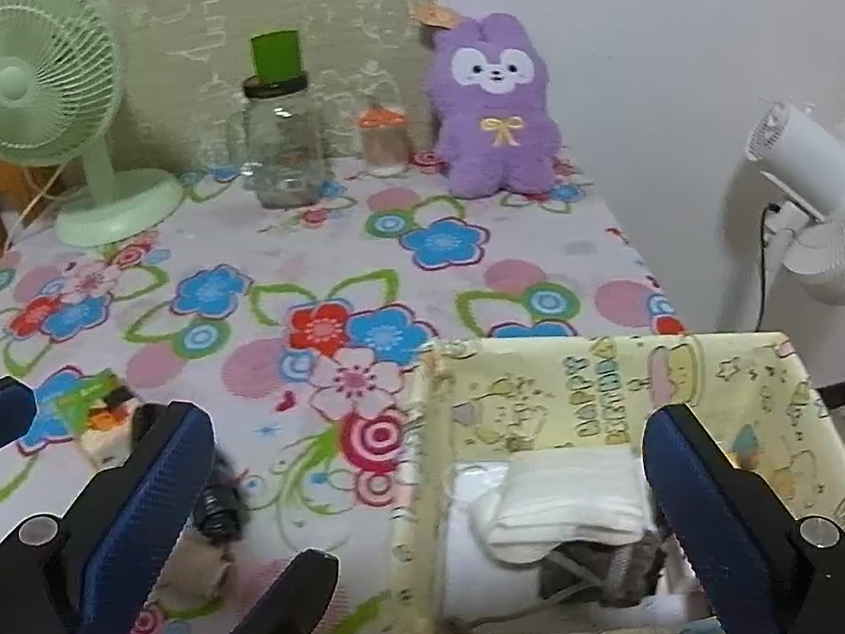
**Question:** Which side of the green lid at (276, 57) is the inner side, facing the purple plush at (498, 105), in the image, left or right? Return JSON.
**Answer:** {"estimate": "right"}

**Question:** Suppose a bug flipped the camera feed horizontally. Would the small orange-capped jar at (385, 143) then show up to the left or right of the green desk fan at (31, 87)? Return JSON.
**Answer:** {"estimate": "left"}

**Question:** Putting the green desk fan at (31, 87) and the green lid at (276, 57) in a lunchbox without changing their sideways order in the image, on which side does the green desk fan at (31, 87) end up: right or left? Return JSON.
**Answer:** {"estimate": "left"}

